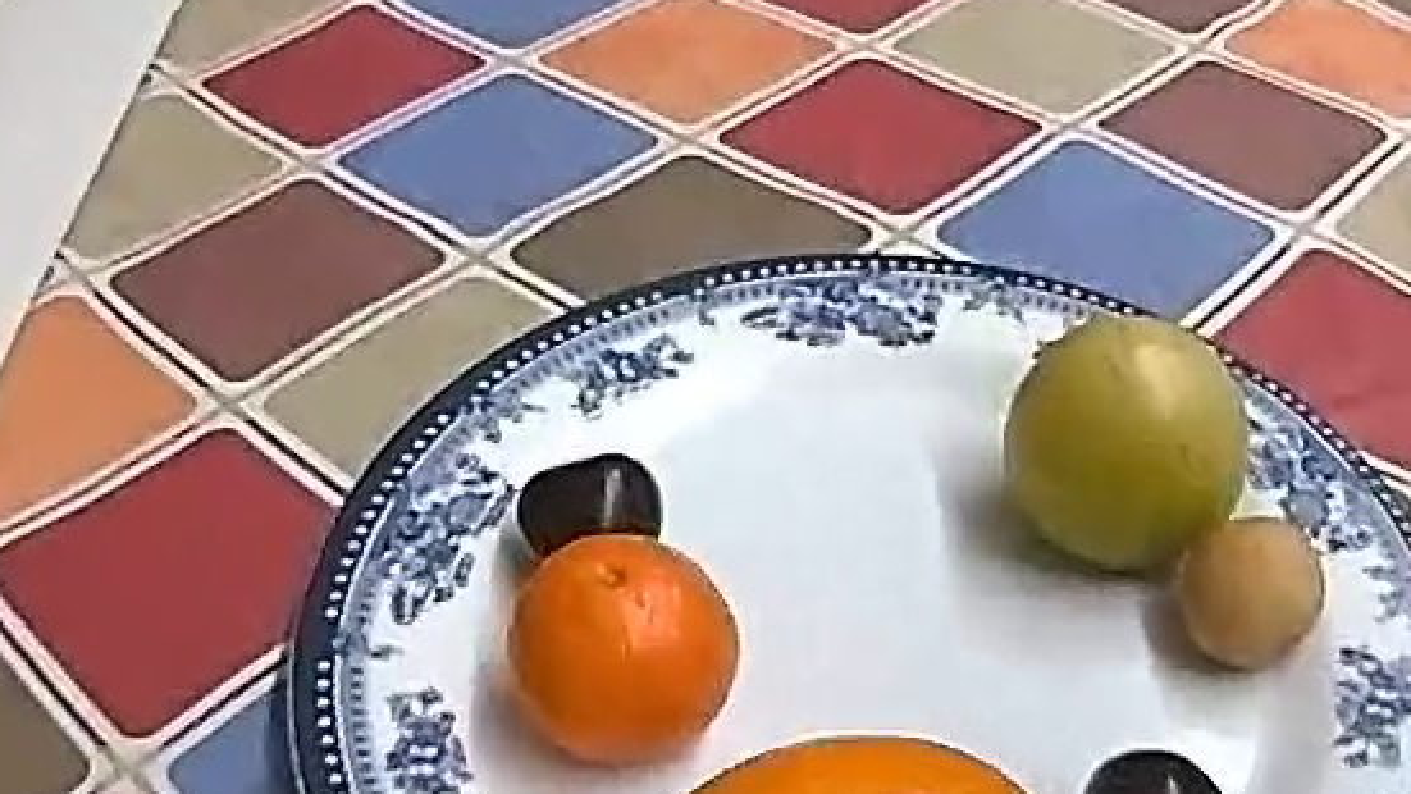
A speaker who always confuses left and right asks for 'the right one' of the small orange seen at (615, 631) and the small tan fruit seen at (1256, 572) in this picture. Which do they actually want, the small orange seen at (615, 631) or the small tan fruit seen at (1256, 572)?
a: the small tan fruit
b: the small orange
b
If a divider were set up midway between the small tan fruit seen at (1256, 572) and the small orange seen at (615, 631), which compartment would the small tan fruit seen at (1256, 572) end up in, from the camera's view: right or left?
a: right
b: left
a
